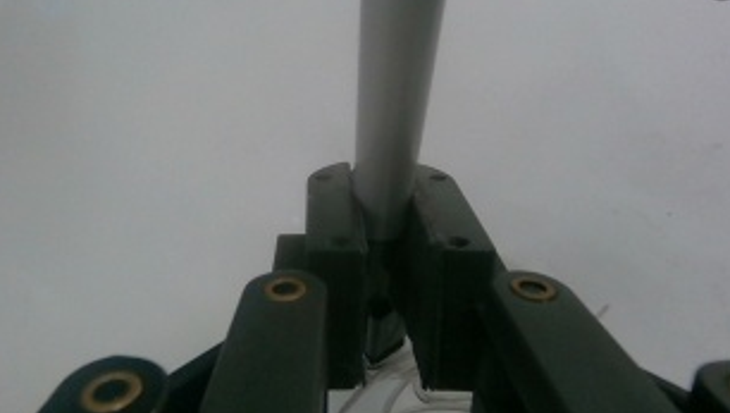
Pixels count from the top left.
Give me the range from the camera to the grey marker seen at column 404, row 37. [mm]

72 mm.

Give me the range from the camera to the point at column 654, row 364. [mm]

112 mm.

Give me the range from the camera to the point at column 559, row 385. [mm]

57 mm.

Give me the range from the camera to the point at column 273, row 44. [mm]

181 mm.

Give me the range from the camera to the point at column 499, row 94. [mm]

145 mm.

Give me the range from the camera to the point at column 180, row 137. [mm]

181 mm.

